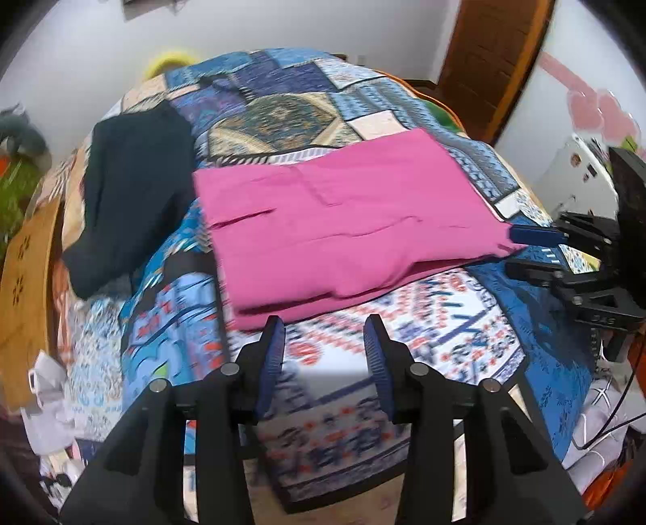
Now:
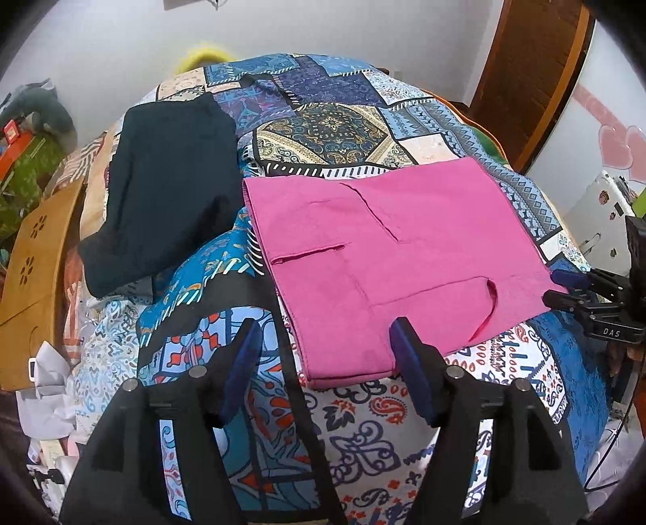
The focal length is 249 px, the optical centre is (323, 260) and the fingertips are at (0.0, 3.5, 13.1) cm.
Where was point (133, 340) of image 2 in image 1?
[116, 333]
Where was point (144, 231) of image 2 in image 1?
[118, 232]
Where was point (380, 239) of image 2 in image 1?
[313, 203]
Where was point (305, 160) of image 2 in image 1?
[254, 150]
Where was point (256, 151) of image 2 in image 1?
[209, 148]
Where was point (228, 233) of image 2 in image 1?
[182, 221]
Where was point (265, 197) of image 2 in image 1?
[207, 180]
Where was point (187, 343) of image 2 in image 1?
[150, 316]
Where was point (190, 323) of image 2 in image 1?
[152, 300]
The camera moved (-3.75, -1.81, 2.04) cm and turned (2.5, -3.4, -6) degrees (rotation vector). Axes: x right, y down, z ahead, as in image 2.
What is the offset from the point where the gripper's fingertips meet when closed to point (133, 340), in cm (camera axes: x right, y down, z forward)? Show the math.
Match in image 1: (116, 333)
Lens distortion: too large to triangulate
Depth by eye ≈ 21.8 cm
Right of the camera ≈ -22.5 cm
Down from the camera ≈ 9.4 cm
Offset = (right, down, depth) - fingertips = (-22.5, 9.4, 21.8) - (0.0, 3.5, 13.1) = (-22.5, 5.9, 8.7) cm
If I closed now, would that point be between the fingertips? no
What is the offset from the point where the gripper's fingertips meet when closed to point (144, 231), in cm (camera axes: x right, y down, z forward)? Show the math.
Match in image 1: (118, 232)
Lens distortion: too large to triangulate
Depth by eye ≈ 23.6 cm
Right of the camera ≈ -21.1 cm
Down from the camera ≈ -3.5 cm
Offset = (right, down, depth) - fingertips = (-21.1, -3.5, 23.6) - (0.0, 3.5, 13.1) = (-21.1, -7.0, 10.5) cm
If I closed now, would that point be between the fingertips? no
